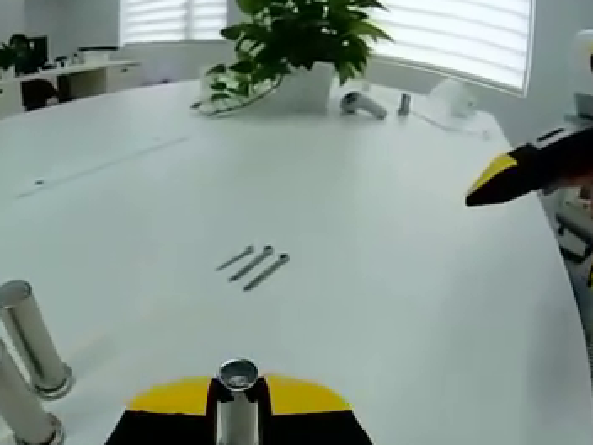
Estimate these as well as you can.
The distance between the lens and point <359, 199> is 40.6 cm.
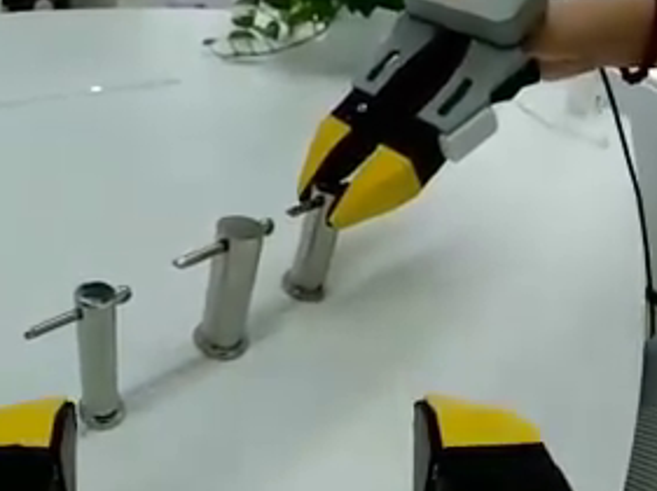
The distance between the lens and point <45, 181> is 30.1 cm.
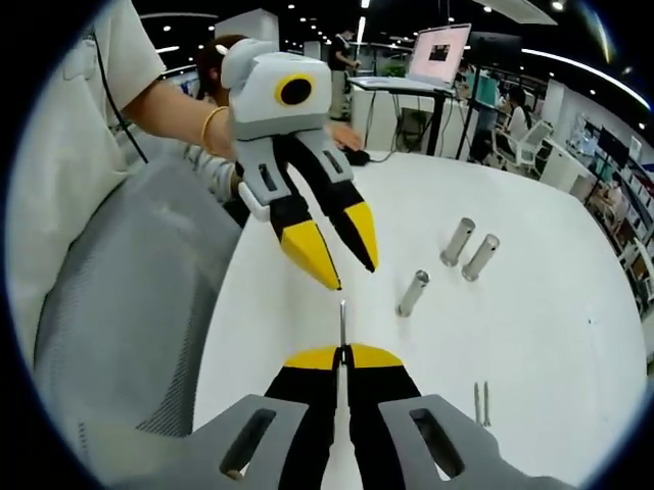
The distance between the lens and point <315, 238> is 13.0 cm.
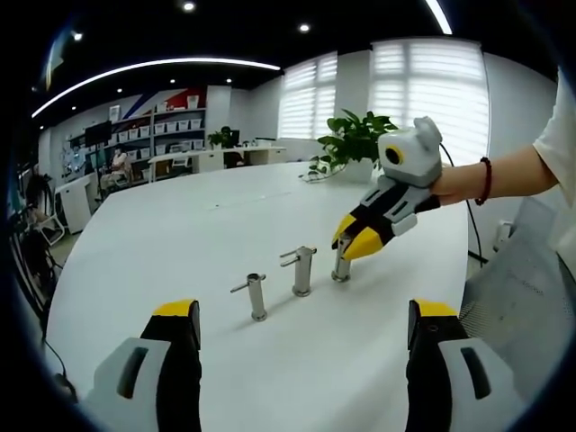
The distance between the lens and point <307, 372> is 13.7 cm.
